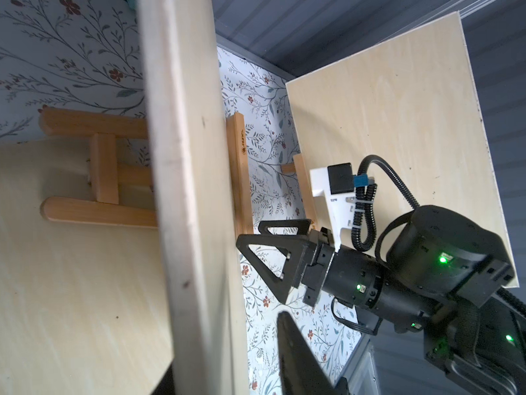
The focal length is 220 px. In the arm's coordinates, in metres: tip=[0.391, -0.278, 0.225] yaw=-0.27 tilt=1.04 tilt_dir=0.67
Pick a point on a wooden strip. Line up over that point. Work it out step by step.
Wooden strip: pixel (59, 209)
Spot straight below the gripper: (113, 294)
Error right in the picture ≈ -0.057 m
Error up in the picture ≈ 0.065 m
Picture right, in the arm's axes = (cos(yaw), sin(yaw)) = (cos(-0.27), sin(-0.27)) = (0.964, -0.267)
Picture up, in the arm's axes = (-sin(yaw), cos(yaw)) = (0.267, 0.964)
Move = error right · picture right + error up · picture up = -0.057 · (0.964, -0.267) + 0.065 · (0.267, 0.964) = (-0.038, 0.078) m
New position = tip + move = (0.391, -0.278) + (-0.038, 0.078) = (0.353, -0.200) m
Distance to move = √((-0.038)² + 0.078²) = 0.087 m
Lined up before moving (within 0.02 m)? 0.087 ≥ 0.02, so no
